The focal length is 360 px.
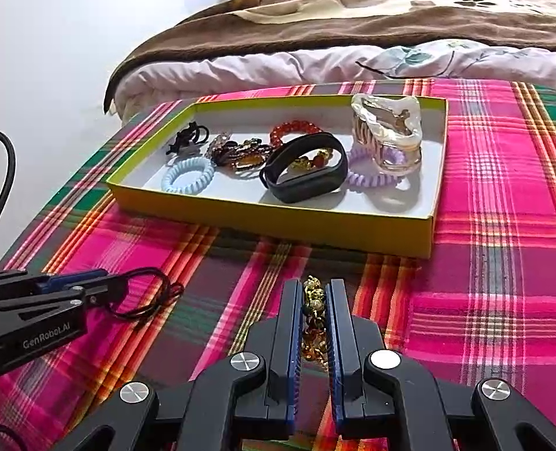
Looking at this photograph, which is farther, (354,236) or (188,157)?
(188,157)

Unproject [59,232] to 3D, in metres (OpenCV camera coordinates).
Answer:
(-0.233, 0.011, 0.329)

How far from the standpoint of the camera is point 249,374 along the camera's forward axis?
76 millimetres

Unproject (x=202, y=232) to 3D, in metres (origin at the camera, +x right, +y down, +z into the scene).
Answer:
(-0.058, 0.005, 0.271)

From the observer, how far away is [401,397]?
0.212 feet

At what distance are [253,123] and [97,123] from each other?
4.694 ft

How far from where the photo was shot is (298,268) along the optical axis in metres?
0.22

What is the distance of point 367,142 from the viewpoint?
0.852ft

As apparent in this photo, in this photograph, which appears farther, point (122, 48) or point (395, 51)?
point (122, 48)

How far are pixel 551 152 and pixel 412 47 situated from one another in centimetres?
49.8

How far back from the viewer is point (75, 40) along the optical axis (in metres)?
1.25

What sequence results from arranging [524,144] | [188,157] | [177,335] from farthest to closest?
[188,157], [524,144], [177,335]

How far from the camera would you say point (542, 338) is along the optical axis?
140 mm

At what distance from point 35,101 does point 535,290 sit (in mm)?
1612

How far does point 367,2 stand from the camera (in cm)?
93.6

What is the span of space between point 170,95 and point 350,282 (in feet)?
2.52

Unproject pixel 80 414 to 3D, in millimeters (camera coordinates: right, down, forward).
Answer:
(-124, 118, 174)

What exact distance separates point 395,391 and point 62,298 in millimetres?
182

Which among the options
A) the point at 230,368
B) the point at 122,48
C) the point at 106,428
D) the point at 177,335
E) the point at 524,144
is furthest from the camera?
the point at 122,48

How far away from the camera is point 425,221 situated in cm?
17.7

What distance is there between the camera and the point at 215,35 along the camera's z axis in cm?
86.4

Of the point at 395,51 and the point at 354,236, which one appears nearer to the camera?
the point at 354,236
